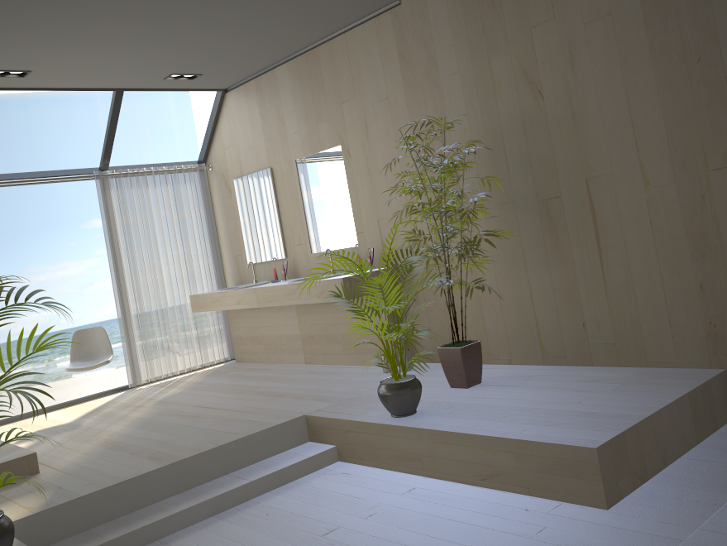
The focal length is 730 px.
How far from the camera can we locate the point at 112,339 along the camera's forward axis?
16.7 meters

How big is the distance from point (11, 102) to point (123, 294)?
11184 mm

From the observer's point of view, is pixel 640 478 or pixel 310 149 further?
pixel 310 149

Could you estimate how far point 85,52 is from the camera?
5.30 m

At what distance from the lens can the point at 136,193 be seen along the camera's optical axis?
7.12 metres

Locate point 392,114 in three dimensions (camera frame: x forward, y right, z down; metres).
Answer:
(5.60, 0.22, -1.23)

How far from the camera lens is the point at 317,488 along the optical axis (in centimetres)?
412

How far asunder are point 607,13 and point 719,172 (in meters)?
1.13

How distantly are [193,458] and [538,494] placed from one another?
1.91m

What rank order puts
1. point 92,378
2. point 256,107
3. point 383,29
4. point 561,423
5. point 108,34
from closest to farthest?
point 561,423 → point 108,34 → point 383,29 → point 256,107 → point 92,378

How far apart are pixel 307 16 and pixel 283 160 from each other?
1.66 m

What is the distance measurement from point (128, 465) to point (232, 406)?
4.01 ft

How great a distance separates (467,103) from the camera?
505 cm

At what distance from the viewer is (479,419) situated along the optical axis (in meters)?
3.94

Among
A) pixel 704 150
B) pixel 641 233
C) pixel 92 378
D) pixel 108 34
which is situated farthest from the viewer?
pixel 92 378

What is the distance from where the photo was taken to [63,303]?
1630cm

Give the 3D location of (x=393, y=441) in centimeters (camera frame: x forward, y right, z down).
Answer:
(414, 16, 93)

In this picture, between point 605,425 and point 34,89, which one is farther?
point 34,89

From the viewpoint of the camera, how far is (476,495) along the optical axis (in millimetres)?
3620

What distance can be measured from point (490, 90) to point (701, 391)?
7.50 feet

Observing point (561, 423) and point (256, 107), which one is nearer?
point (561, 423)

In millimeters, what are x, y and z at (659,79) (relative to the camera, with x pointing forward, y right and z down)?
(4047, 1656, -1080)

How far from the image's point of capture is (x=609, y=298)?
4516mm
